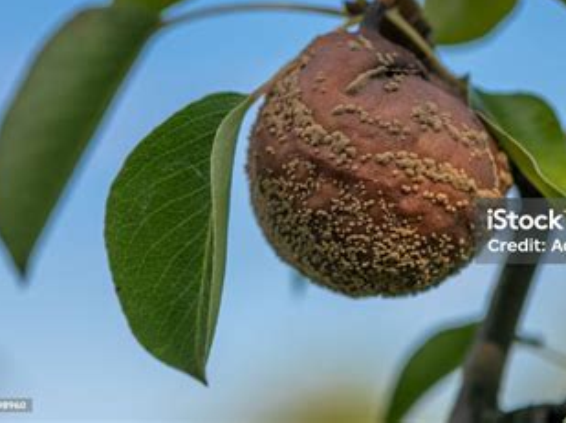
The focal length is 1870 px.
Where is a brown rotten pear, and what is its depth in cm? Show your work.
Location: (370, 169)
Edges: (306, 48), (433, 284)
Apparent span = √((433 - 306)² + (284 - 48)²) = 268 px
Real span ≈ 5.4 cm
Depth = focal length × real span / apparent span = 1870 × 5.4 / 268 = 37.7 cm
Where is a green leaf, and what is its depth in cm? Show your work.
Location: (174, 229)
Edges: (160, 357), (193, 105)
Apparent span = √((193 - 160)² + (357 - 105)²) = 254 px
Real span ≈ 5.1 cm
Depth = focal length × real span / apparent span = 1870 × 5.1 / 254 = 37.5 cm
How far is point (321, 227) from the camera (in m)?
0.370
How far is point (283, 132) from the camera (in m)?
0.375
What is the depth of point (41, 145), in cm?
39.7
